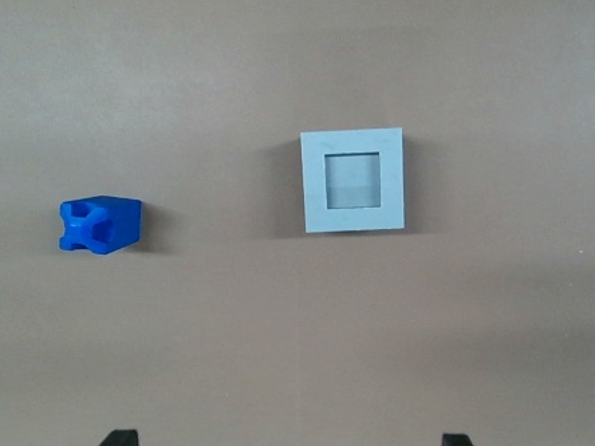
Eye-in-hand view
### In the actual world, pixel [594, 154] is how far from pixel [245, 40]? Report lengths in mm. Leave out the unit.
377

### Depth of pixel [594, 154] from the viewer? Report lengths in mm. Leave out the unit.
521

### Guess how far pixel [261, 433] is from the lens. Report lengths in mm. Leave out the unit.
583

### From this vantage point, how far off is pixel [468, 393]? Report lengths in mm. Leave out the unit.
560

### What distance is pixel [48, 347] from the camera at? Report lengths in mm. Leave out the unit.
590

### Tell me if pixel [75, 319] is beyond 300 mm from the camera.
Yes.

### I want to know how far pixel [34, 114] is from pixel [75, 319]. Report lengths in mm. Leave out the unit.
223

